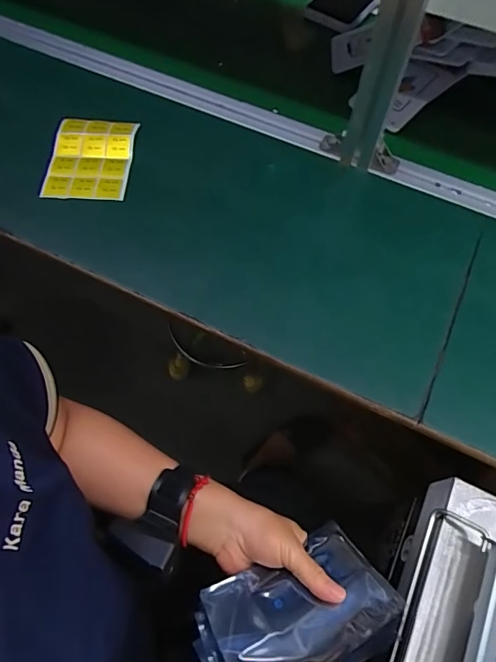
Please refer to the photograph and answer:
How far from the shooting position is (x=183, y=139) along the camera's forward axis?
593mm

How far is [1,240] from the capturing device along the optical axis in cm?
106.6

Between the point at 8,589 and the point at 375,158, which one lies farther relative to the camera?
the point at 375,158

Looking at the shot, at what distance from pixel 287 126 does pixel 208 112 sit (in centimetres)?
11.4

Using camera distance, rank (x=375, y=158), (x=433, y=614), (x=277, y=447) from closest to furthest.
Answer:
(x=433, y=614) < (x=375, y=158) < (x=277, y=447)

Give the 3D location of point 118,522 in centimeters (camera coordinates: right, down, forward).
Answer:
(-11.9, 17.5, 39.5)

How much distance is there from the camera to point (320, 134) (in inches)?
22.76

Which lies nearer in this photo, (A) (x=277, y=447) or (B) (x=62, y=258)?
(B) (x=62, y=258)

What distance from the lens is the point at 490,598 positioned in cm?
36.3

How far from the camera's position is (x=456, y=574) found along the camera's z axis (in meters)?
0.398

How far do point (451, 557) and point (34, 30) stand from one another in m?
0.881

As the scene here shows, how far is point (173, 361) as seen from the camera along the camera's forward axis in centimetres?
112.1

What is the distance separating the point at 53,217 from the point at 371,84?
40.2 cm

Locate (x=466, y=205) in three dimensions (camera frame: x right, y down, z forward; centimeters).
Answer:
(27.5, -15.8, 54.1)

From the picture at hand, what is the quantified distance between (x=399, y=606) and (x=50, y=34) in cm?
85.1

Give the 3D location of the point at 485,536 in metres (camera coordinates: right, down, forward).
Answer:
(0.214, 0.186, 0.388)

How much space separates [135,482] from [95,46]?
2.057 ft

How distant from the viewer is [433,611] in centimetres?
38.3

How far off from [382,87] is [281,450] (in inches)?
32.44

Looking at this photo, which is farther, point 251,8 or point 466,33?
point 251,8

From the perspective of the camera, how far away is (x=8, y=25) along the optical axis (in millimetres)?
657

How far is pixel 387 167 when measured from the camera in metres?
0.558

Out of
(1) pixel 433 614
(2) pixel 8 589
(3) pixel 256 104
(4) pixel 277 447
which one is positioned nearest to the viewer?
(2) pixel 8 589
